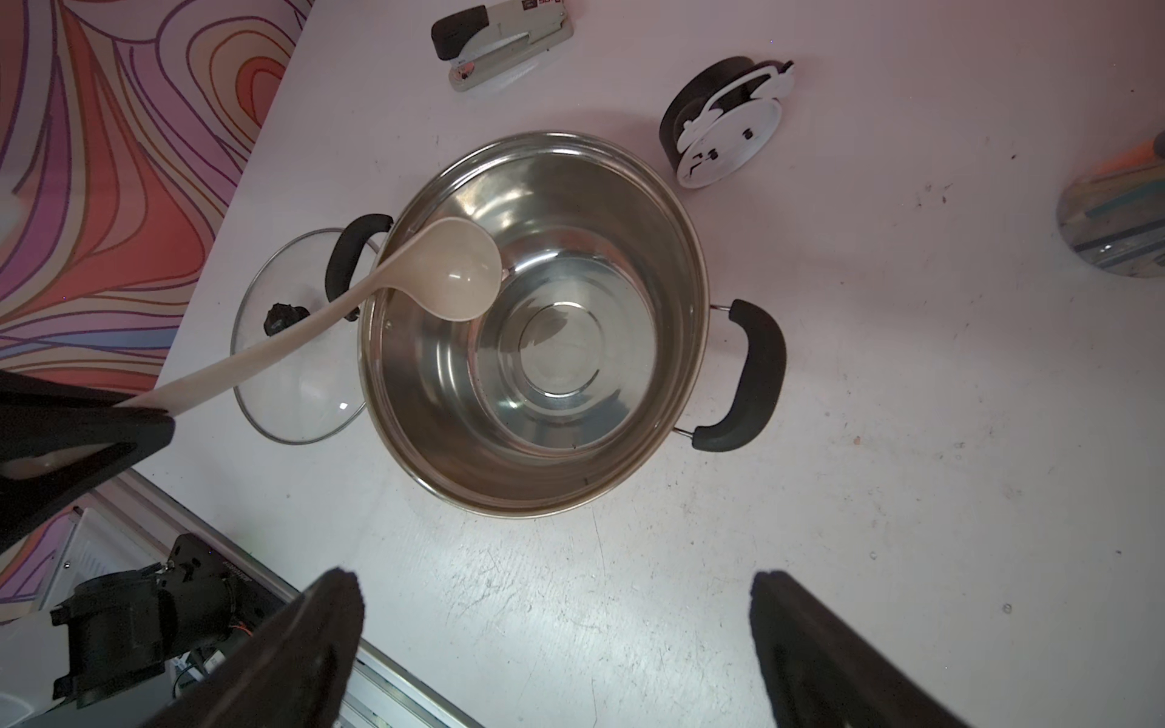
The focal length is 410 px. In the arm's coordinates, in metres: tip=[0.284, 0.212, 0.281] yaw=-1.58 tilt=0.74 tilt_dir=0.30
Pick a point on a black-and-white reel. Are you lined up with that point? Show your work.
Black-and-white reel: pixel (726, 123)
Where the gripper would land if it went straight down: (648, 503)
Gap right in the picture ≈ 0.076 m
Gap up in the picture ≈ 0.271 m
Picture right, in the arm's axes = (cos(yaw), sin(yaw)) = (cos(-1.58), sin(-1.58)) = (-0.009, -1.000)
Picture up, in the arm's axes = (-sin(yaw), cos(yaw)) = (1.000, -0.009)
Move = gap right × picture right + gap up × picture up = 0.076 × (-0.009, -1.000) + 0.271 × (1.000, -0.009) = (0.270, -0.078) m
Target = tip + move = (0.284, 0.212) + (0.270, -0.078) = (0.554, 0.134) m
Distance to move = √(0.270² + (-0.078)²) = 0.281 m
Lined up (within 0.02 m)? 0.281 ≥ 0.02, so no
